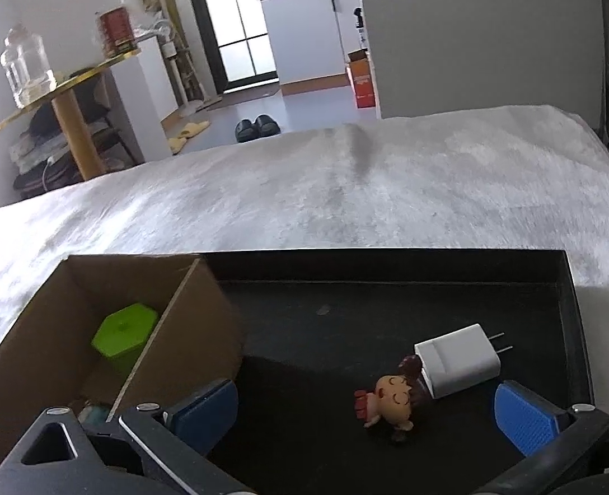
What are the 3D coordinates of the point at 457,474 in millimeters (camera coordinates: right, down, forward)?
(75, 115, 178)

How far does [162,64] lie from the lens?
2.480 metres

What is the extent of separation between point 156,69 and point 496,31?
2092mm

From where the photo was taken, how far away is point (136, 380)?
17.7 centimetres

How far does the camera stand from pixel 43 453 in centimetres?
7.0

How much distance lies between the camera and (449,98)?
4.296ft

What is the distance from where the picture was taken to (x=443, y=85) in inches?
50.82

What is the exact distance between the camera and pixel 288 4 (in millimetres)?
2130

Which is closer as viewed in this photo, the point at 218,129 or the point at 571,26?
the point at 571,26

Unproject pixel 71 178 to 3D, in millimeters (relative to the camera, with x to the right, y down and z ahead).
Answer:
(-831, -254, 1299)

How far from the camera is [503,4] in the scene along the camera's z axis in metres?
1.065

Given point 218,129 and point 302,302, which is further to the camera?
point 218,129

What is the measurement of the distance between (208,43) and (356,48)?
1.158 metres

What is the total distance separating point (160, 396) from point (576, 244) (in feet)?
1.035

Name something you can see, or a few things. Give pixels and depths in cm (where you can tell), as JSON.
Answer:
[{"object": "white charger plug", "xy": [457, 362], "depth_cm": 21.4}, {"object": "small doll figurine", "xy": [393, 403], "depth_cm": 19.9}, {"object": "black tray", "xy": [576, 316], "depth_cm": 20.0}, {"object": "gold side table", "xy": [62, 97]}]

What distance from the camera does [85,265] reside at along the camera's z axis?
27.7 cm

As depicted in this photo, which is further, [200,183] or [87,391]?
[200,183]

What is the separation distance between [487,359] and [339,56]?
2.371m
